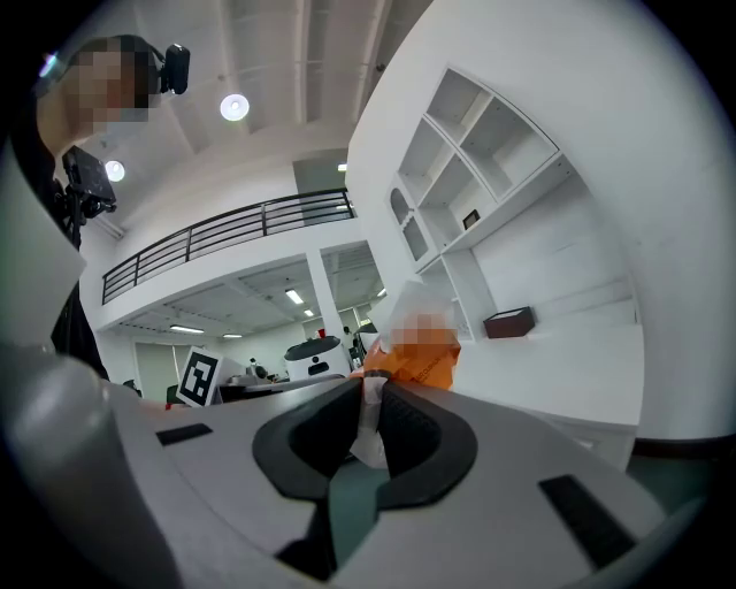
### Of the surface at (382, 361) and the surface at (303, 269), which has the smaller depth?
The surface at (382, 361) is nearer the lens.

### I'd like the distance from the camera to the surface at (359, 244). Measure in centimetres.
It's roughly 276cm from the lens.

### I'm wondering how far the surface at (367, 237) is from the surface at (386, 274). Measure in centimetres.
Estimated: 74cm.

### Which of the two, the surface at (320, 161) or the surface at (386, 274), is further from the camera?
The surface at (320, 161) lies farther out.

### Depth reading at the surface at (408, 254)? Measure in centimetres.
That's 119cm.

